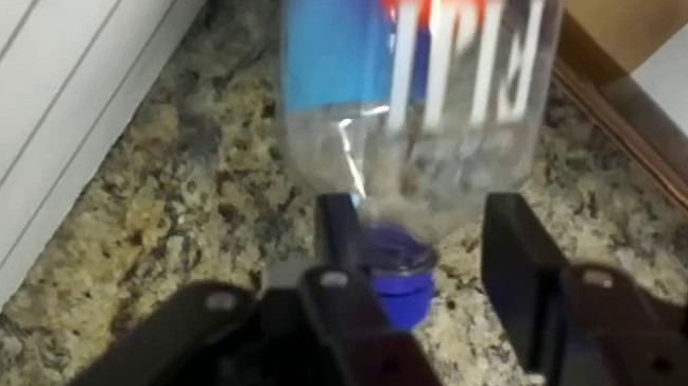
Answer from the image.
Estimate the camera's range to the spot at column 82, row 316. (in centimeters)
29.1cm
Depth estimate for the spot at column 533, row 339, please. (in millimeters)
142mm
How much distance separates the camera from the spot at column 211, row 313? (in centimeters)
11.4cm
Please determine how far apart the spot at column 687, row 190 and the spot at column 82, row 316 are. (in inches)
8.5in
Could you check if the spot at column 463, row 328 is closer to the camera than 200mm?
No
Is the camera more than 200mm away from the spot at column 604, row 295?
No
